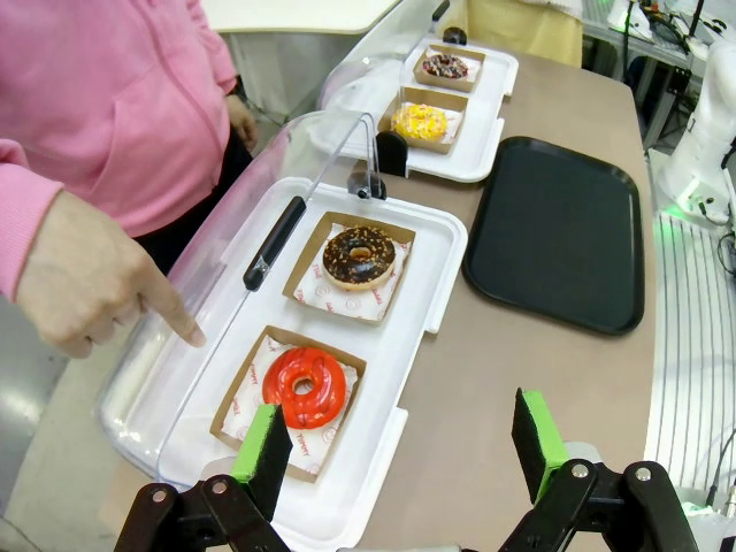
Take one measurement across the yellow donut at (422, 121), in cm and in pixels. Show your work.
Actual span ≈ 9.2 cm
Edges: (392, 118), (446, 125)
Apparent span = √((446 − 392)² + (125 − 118)²) = 54 px
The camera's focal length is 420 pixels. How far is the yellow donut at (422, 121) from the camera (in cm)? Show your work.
Depth = focal length × actual span / apparent span = 420 × 9.2 / 54 = 71.6 cm
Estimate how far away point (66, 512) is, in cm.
113.9
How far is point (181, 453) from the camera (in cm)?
42.6
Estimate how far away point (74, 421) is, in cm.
135.2
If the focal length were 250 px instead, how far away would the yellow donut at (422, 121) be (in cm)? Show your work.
Depth = focal length × actual span / apparent span = 250 × 9.2 / 54 = 42.6 cm
